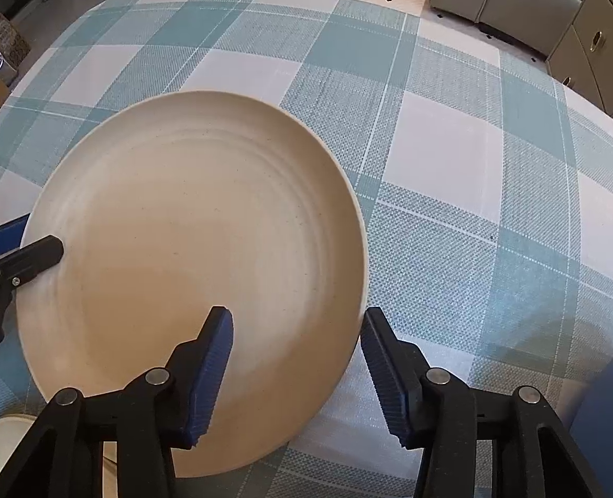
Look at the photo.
What's the depth to the point at (450, 22)?
(a) 1346 mm
(b) 835 mm
(b) 835 mm
In the actual world, the point at (384, 352) is how far from the point at (197, 31)?
(a) 270 mm
(b) 517 mm
(a) 270 mm
For this image, determine the depth of the point at (556, 191).
(a) 644 mm
(b) 329 mm
(c) 168 mm
(d) 86 mm
(c) 168 mm
Depth to the point at (549, 269), please.
(a) 98 mm
(b) 155 mm
(b) 155 mm
Where along the depth axis is the point at (197, 31), counting from the camera?
(a) 144 mm
(b) 213 mm
(c) 314 mm
(b) 213 mm
